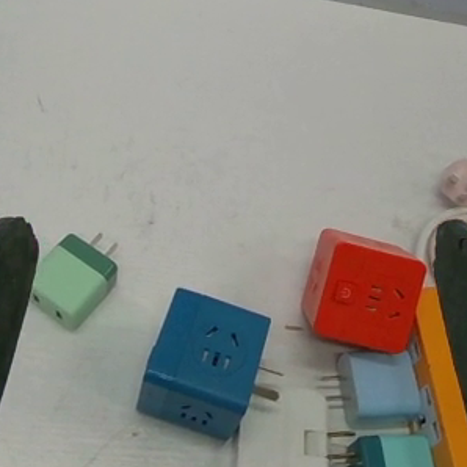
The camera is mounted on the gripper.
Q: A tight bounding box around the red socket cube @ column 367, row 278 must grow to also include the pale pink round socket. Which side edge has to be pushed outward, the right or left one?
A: Right
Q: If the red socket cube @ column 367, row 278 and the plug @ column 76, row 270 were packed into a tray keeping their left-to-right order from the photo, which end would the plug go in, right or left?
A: Left
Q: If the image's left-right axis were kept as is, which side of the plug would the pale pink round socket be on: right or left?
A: Right
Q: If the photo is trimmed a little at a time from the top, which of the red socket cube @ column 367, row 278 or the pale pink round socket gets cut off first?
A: The pale pink round socket
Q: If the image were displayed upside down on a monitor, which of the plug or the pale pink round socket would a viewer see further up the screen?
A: The plug
